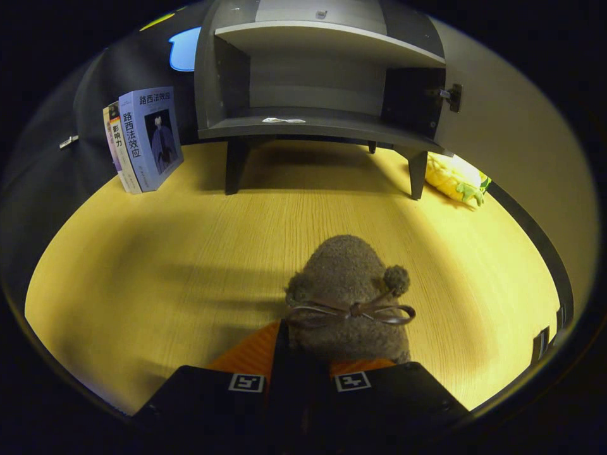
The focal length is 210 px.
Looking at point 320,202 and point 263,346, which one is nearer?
point 263,346

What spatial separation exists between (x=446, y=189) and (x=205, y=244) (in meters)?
0.429

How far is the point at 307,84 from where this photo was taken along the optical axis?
403 millimetres

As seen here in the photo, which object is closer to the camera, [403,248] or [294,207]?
[403,248]

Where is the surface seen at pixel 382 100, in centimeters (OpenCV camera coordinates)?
(21.1, -39.4, 42.4)

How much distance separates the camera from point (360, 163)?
0.436m

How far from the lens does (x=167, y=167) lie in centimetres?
37.5

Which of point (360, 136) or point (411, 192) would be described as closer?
point (360, 136)

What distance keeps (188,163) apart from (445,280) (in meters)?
0.559

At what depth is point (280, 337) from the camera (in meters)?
0.108

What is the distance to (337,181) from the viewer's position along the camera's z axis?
362 mm

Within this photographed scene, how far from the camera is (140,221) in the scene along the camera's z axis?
255 millimetres

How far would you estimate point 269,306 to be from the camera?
17.4cm

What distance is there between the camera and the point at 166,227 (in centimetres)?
24.9

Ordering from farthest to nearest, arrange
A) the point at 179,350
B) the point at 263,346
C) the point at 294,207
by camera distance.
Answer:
the point at 294,207
the point at 179,350
the point at 263,346

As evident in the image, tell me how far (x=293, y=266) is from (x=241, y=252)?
0.061 m

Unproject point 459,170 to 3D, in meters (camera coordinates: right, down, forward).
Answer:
(0.315, -0.135, 0.315)

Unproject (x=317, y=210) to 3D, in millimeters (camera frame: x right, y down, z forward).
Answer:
(19, -27, 288)

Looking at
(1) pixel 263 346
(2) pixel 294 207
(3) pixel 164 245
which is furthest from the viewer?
(2) pixel 294 207

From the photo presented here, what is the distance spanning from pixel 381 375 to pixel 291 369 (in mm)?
41

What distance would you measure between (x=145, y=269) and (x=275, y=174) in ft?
0.927

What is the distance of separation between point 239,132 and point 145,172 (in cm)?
23.5

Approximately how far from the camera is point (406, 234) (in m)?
0.256
